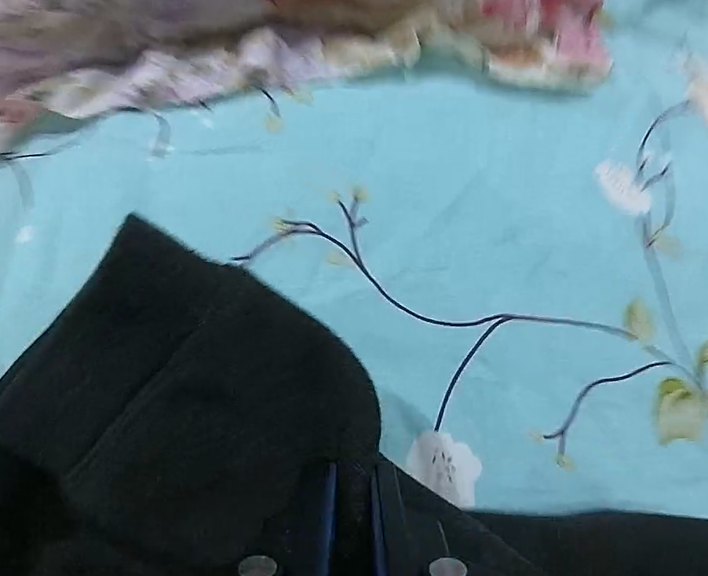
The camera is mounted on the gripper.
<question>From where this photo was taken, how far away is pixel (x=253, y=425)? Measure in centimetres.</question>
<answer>13.9 centimetres.</answer>
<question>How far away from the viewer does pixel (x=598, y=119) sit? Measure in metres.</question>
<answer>0.231 metres.</answer>
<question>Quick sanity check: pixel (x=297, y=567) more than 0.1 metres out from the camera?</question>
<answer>No.</answer>
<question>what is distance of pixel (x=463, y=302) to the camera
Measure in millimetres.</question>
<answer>191 millimetres.</answer>
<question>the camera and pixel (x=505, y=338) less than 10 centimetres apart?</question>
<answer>No.</answer>
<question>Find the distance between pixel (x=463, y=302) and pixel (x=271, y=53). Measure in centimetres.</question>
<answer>15.6 centimetres.</answer>
